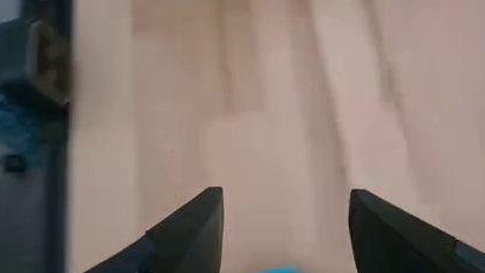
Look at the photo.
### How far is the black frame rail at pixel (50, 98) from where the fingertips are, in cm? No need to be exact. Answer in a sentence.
The black frame rail at pixel (50, 98) sits 20 cm from the gripper's fingertips.

